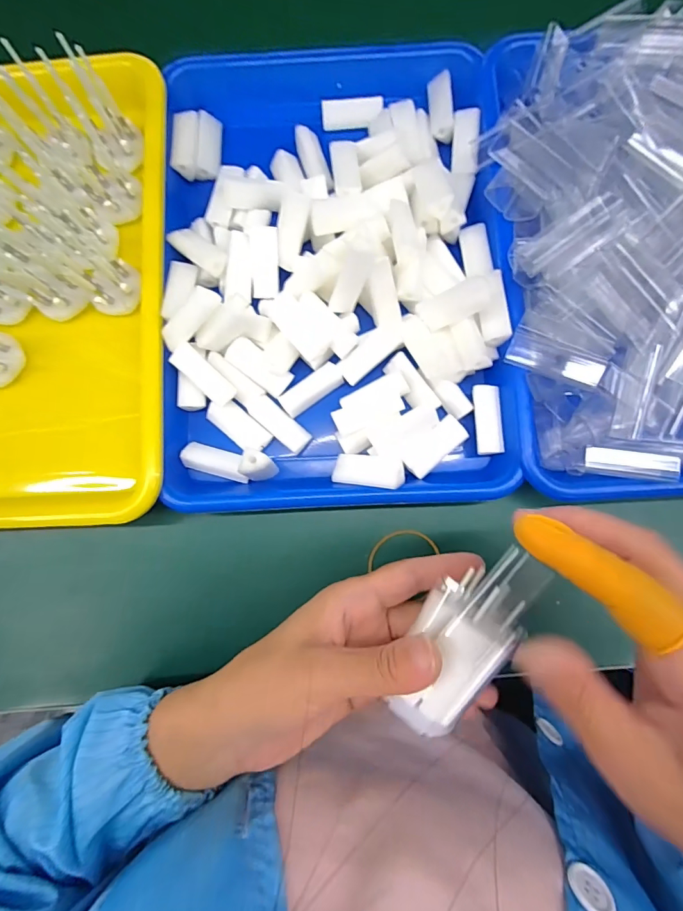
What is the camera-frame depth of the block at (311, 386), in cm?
30.4
